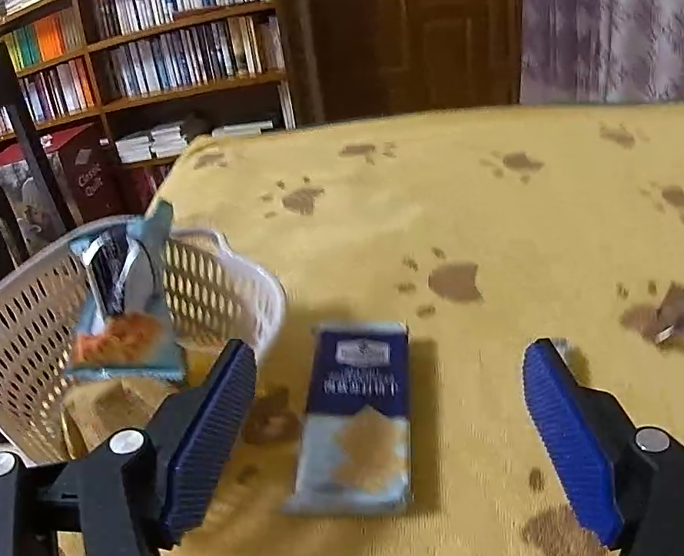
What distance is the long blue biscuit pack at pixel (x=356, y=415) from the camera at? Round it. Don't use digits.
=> twenty-four centimetres
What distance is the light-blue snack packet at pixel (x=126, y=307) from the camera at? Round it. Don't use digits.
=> twenty-four centimetres
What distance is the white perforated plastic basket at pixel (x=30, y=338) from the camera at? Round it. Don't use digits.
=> twenty-five centimetres
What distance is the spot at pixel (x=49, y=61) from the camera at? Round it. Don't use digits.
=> one hundred fifty-five centimetres
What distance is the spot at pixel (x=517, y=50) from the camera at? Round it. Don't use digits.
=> one hundred fifty-nine centimetres
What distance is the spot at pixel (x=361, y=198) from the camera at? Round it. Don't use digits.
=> forty-three centimetres
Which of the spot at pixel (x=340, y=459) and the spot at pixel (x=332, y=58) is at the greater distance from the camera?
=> the spot at pixel (x=332, y=58)
